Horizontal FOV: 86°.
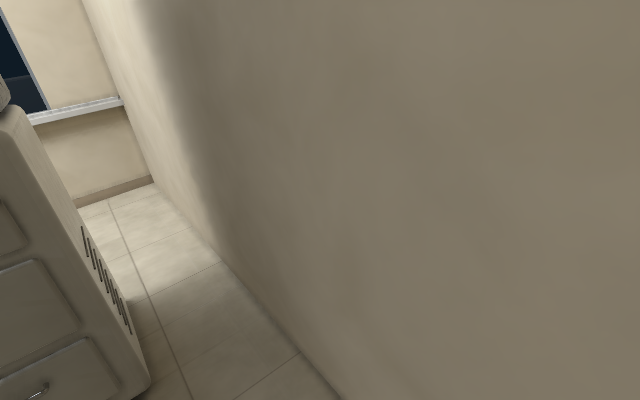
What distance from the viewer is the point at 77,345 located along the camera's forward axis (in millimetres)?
1175

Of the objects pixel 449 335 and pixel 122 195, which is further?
pixel 122 195

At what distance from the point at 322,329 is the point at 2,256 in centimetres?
98.5

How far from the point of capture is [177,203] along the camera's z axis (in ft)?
9.14

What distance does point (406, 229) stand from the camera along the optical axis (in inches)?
24.63

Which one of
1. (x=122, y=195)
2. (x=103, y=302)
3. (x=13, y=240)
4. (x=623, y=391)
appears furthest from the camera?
(x=122, y=195)

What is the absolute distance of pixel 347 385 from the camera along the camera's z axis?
119.1cm

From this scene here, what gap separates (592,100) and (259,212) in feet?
3.42

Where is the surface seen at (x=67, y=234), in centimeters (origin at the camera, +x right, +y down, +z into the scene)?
(-80.7, 11.0, 109.7)

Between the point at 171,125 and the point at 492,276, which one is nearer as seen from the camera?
the point at 492,276

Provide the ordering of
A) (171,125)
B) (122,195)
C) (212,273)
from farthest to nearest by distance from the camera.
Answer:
(122,195) > (212,273) > (171,125)

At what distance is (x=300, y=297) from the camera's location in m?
1.24

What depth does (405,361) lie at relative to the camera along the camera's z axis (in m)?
0.81

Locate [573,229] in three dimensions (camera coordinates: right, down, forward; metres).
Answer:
(0.289, 0.034, 0.392)

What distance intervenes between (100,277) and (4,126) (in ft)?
2.06

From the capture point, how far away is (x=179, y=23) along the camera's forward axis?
1168mm

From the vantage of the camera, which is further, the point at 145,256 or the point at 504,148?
the point at 145,256

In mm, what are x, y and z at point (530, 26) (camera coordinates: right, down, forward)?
(215, -177, 350)

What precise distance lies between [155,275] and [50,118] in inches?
69.62

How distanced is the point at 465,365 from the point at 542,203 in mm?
380

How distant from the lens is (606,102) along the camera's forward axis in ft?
1.06

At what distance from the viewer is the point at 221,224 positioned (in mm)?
1806
